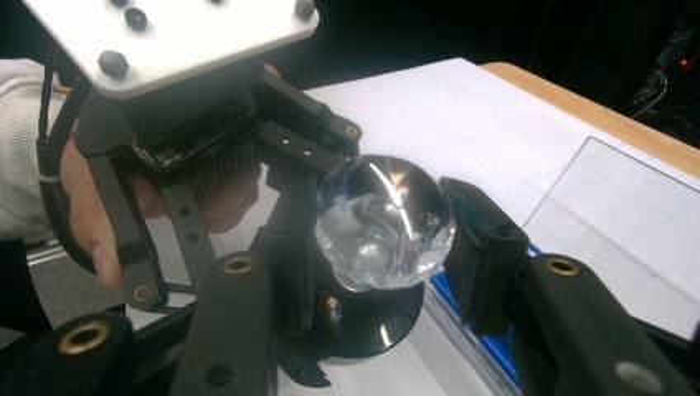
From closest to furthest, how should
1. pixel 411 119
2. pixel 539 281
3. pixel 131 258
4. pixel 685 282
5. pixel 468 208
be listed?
pixel 539 281, pixel 468 208, pixel 131 258, pixel 685 282, pixel 411 119

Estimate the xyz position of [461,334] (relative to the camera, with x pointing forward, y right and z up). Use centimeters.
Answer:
(21.7, 6.9, -8.2)

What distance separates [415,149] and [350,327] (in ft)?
0.98

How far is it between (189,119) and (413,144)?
0.29 meters

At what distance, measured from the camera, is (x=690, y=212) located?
0.20 m

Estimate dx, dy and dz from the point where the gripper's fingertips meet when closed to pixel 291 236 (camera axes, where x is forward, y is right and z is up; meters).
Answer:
(-0.037, -0.021, 0.000)

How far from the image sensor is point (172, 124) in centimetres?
12.5

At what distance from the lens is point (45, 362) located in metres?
0.05

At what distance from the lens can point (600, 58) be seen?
120.9cm

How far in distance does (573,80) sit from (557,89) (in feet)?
2.99

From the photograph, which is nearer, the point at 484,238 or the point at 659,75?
the point at 484,238

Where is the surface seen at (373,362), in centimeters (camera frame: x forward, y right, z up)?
(20.9, 1.5, -9.5)

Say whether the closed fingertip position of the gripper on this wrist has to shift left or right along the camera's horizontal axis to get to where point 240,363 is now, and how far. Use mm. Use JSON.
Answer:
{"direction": "left", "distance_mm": 24}

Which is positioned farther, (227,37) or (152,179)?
(152,179)

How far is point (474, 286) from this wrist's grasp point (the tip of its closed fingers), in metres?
0.04

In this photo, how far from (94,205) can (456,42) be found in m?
1.38

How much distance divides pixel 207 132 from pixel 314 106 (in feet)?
0.16

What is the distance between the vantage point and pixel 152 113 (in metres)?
0.12

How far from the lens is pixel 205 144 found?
12.9cm

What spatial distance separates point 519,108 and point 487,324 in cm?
43.1

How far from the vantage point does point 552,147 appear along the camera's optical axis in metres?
0.38

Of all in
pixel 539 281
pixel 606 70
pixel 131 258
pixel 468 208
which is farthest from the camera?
pixel 606 70

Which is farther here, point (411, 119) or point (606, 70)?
point (606, 70)

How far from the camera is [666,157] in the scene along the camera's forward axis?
39.4 centimetres

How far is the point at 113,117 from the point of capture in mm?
127

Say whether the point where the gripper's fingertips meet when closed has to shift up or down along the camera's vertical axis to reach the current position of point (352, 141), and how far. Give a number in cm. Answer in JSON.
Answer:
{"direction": "up", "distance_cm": 3.4}

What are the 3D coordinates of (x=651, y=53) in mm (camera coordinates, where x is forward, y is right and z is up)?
(1430, 1217, 585)
